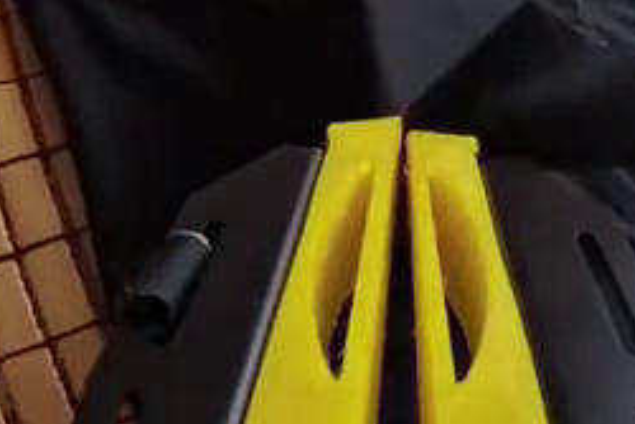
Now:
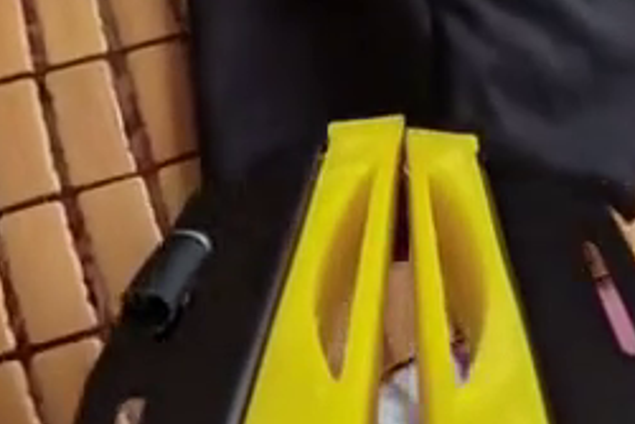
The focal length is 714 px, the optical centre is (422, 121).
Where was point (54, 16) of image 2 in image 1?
out of view
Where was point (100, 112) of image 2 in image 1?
out of view
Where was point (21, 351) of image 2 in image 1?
out of view
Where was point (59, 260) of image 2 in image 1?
out of view
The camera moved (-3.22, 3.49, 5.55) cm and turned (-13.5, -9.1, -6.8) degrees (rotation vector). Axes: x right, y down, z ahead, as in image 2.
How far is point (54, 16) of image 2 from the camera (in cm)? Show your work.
Match in image 1: out of view, so can't triangulate
Depth ≈ 20.2 cm
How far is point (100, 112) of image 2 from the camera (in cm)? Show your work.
Match in image 1: out of view, so can't triangulate
Depth ≈ 19.7 cm
